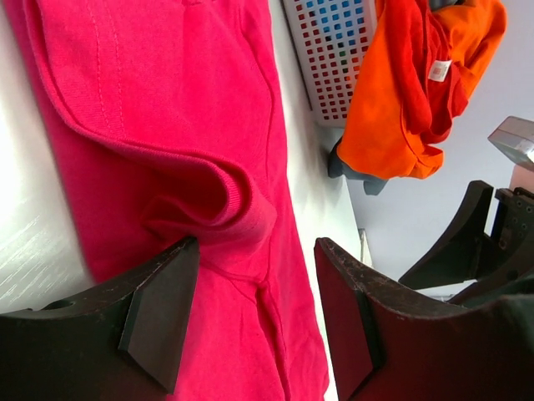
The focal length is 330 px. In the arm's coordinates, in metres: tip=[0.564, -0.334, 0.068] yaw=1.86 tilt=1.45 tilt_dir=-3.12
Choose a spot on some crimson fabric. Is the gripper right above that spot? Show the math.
Crimson fabric: at (158, 92)
Where the gripper would land: (240, 243)
Offset right in the picture ≈ -0.046 m
Offset up in the picture ≈ 0.058 m
Picture right, in the arm's axes = (cos(yaw), sin(yaw)) = (cos(1.86), sin(1.86)) = (-0.285, 0.958)
Picture up, in the arm's axes = (-sin(yaw), cos(yaw)) = (-0.958, -0.285)
Move = offset right × picture right + offset up × picture up = -0.046 × (-0.285, 0.958) + 0.058 × (-0.958, -0.285) = (-0.042, -0.061) m
Target = tip + move = (0.564, -0.334) + (-0.042, -0.061) = (0.522, -0.395) m
Length of the move = √((-0.042)² + (-0.061)²) = 0.074 m
Lined up (within 0.02 m)? 0.074 ≥ 0.02, so no
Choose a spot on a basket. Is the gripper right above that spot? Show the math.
Basket: at (332, 31)
Where the gripper would land: (240, 243)
Offset right in the picture ≈ 0.163 m
Offset up in the picture ≈ 0.302 m
Picture right, in the arm's axes = (cos(yaw), sin(yaw)) = (cos(1.86), sin(1.86)) = (-0.285, 0.958)
Picture up, in the arm's axes = (-sin(yaw), cos(yaw)) = (-0.958, -0.285)
Move = offset right × picture right + offset up × picture up = 0.163 × (-0.285, 0.958) + 0.302 × (-0.958, -0.285) = (-0.336, 0.070) m
Target = tip + move = (0.564, -0.334) + (-0.336, 0.070) = (0.228, -0.264) m
Length of the move = √((-0.336)² + 0.070²) = 0.343 m
Lined up (within 0.02 m)? 0.343 ≥ 0.02, so no
